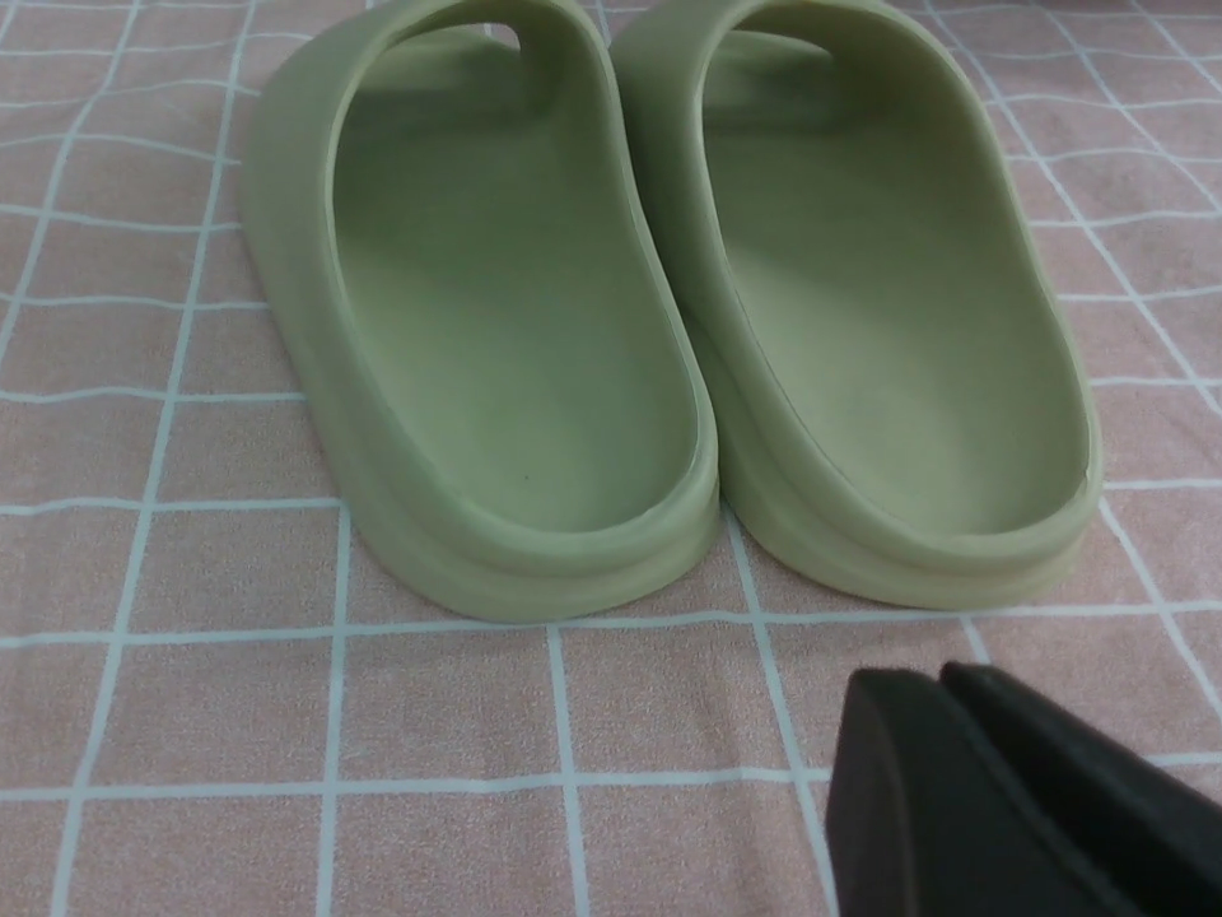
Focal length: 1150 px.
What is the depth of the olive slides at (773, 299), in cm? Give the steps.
Physical size ≈ 20.9 cm
Edge pixels: (275, 318), (1046, 290)
Size in pixels = √((1046 - 275)² + (318 - 290)²) = 772 px
Depth = focal length · physical size / size in pixels = 1150 · 20.9 / 772 = 31.1 cm
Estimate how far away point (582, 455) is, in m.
0.292
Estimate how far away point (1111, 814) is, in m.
0.091
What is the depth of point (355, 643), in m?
0.258
